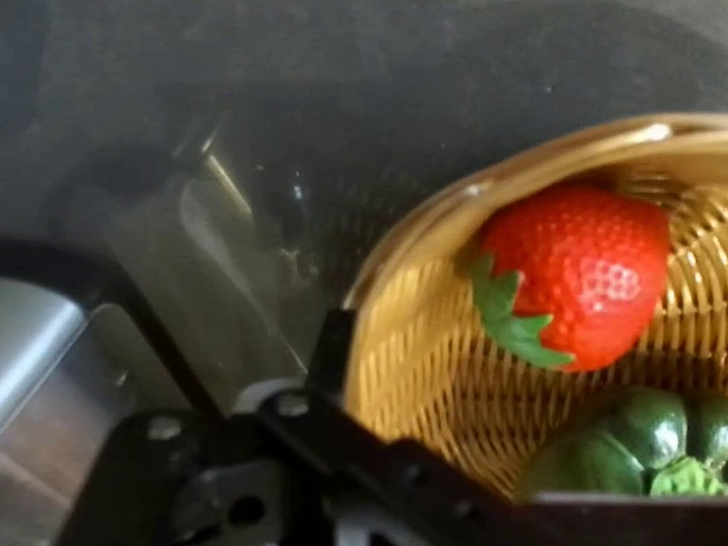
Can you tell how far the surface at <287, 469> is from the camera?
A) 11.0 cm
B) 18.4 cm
A

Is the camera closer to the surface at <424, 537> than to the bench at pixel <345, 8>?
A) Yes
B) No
A

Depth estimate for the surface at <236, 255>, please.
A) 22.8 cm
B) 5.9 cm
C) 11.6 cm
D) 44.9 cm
A

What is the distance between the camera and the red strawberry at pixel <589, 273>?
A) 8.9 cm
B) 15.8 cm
B

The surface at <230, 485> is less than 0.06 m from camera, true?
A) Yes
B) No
B

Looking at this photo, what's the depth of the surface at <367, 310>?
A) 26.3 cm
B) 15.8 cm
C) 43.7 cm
B

